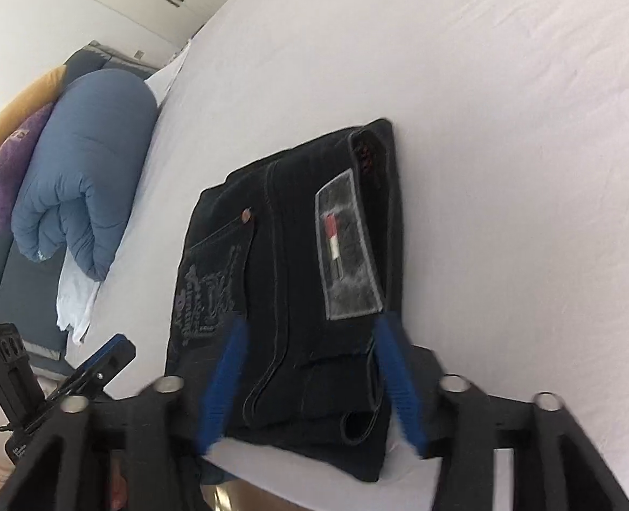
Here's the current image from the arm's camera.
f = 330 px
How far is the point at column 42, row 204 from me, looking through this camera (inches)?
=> 33.1 inches.
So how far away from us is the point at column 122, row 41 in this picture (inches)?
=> 88.7 inches.
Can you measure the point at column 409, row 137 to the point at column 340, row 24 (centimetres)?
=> 27.3 centimetres.
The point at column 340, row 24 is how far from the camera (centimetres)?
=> 38.3 centimetres.
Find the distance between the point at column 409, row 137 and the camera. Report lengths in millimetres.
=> 240 millimetres.
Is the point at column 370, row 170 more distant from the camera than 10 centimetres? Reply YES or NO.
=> YES.
